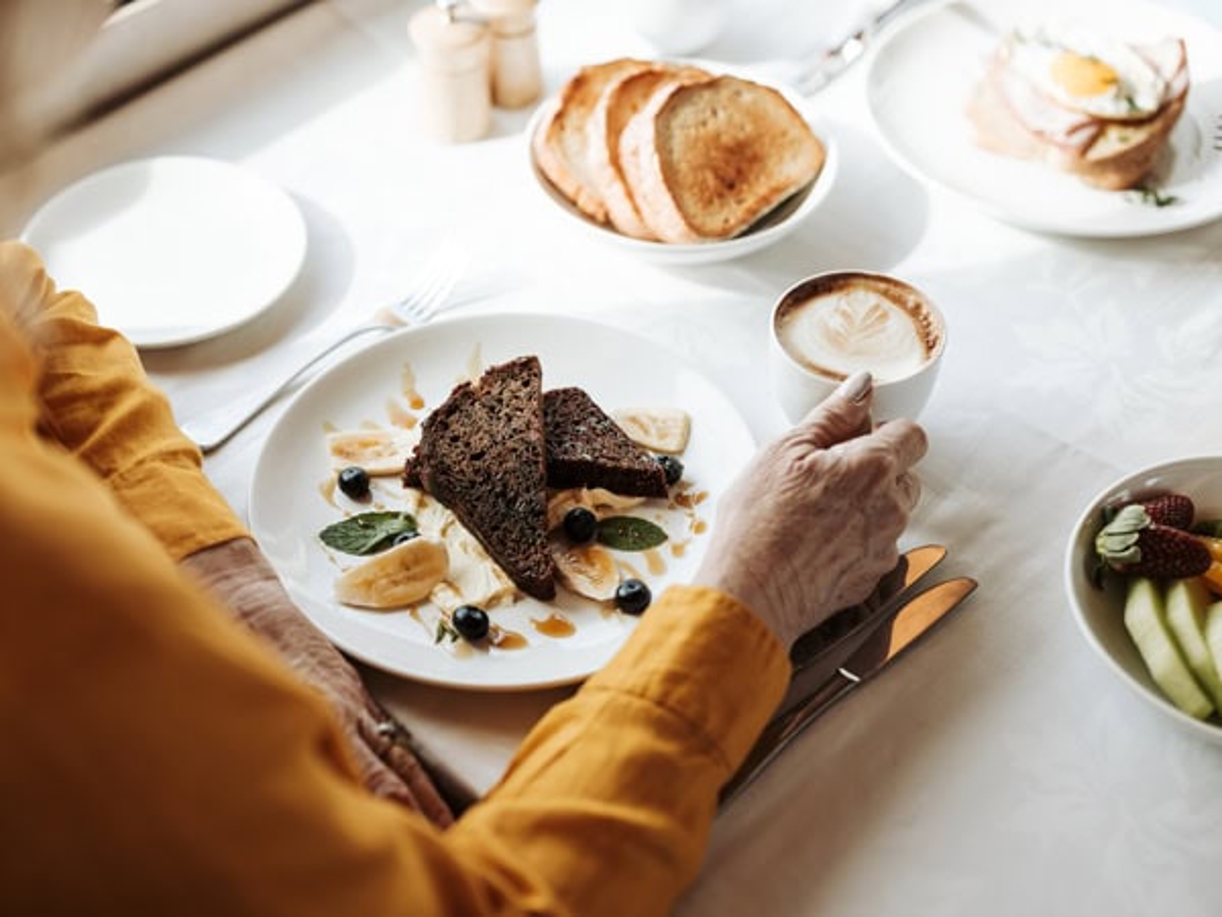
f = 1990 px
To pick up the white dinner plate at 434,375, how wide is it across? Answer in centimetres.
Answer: 25.8
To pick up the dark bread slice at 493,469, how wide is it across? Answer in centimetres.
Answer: 7.0
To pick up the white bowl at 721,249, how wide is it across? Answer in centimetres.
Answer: 15.7
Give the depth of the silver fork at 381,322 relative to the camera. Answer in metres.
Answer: 1.135
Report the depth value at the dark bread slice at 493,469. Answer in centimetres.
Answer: 100.0
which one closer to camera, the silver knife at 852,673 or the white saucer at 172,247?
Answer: silver knife
